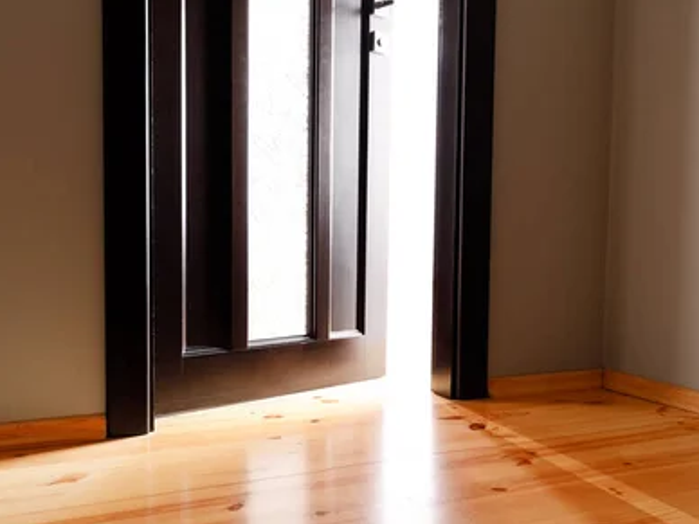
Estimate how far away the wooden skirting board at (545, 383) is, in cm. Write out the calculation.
Edges: (488, 389), (602, 377)
Physical span: about 32.4 cm
Span in the image = sqrt((602 - 488)^2 + (389 - 377)^2) = 115 px
Focal length: about 800 px
Distance = focal length * physical span / span in the image = 800 * 32.4 / 115 = 225.4 cm
